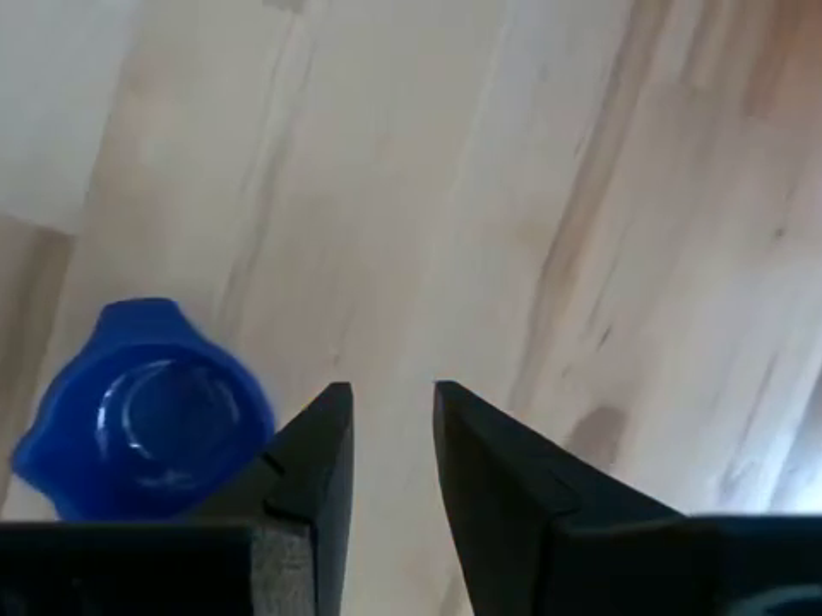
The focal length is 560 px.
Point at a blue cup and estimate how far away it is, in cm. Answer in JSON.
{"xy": [154, 421], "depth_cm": 13.6}
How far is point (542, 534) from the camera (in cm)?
6.1
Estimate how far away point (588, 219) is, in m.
0.154
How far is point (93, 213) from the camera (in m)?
0.137
